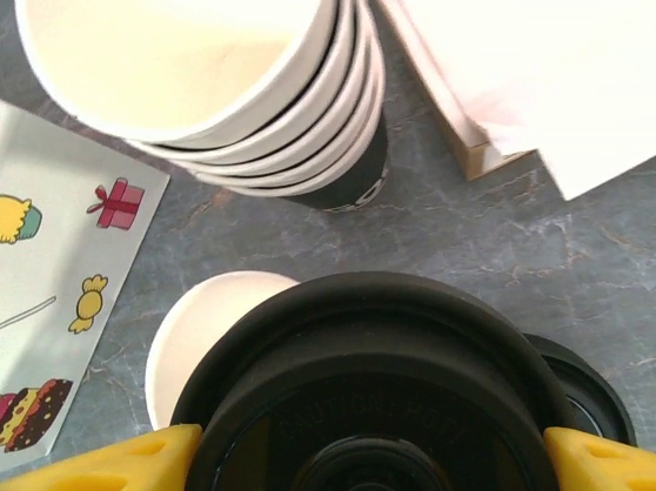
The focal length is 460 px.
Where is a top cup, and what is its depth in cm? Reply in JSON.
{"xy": [176, 73], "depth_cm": 17.6}
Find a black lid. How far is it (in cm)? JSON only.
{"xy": [600, 410], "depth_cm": 18.9}
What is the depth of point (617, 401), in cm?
19.3
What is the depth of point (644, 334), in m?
0.254
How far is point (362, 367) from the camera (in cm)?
7.6
